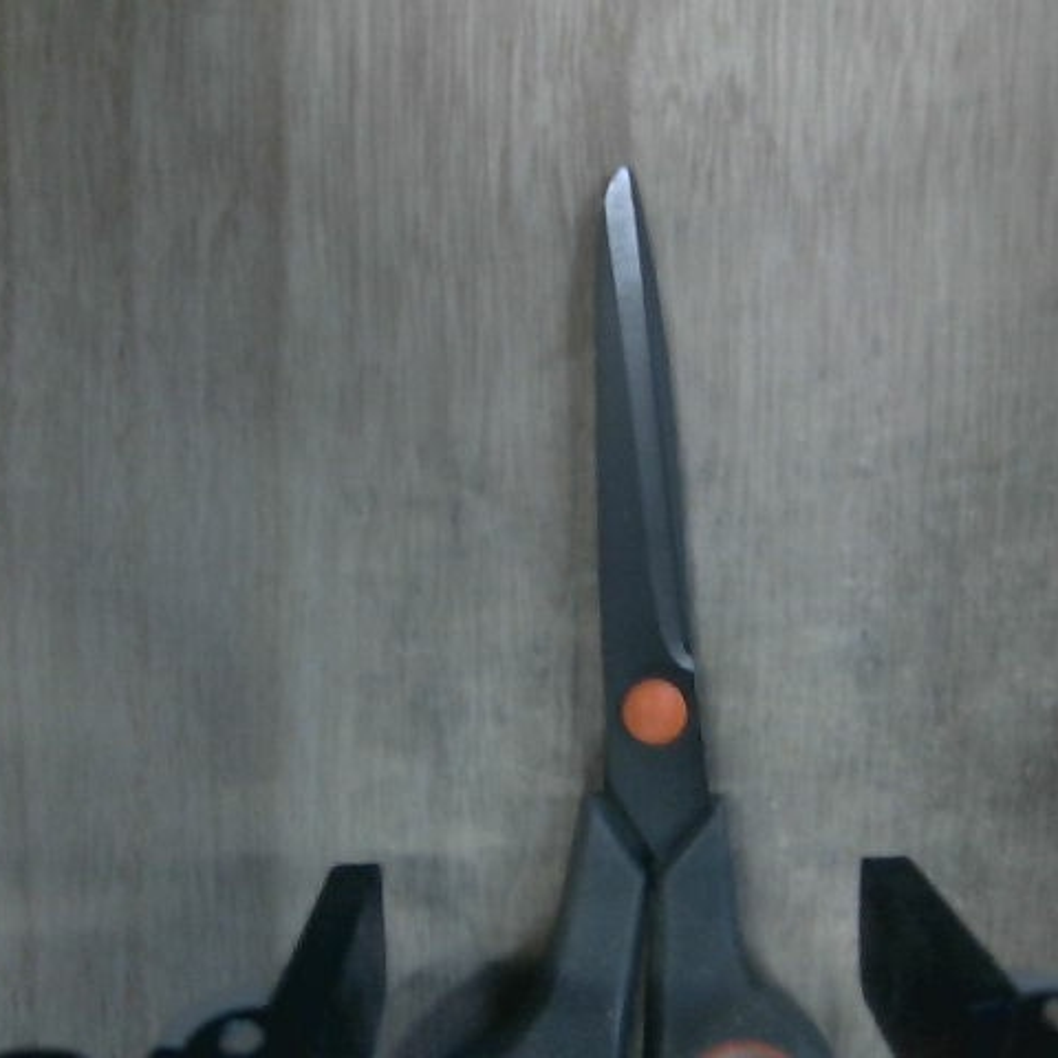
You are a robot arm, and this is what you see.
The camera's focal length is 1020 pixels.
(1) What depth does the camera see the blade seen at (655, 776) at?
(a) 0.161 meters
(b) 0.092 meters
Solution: (a) 0.161 meters
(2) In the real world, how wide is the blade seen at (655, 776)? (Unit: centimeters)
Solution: 1.2 centimeters
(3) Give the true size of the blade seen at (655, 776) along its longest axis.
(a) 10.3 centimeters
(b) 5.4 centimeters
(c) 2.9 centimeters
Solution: (a) 10.3 centimeters
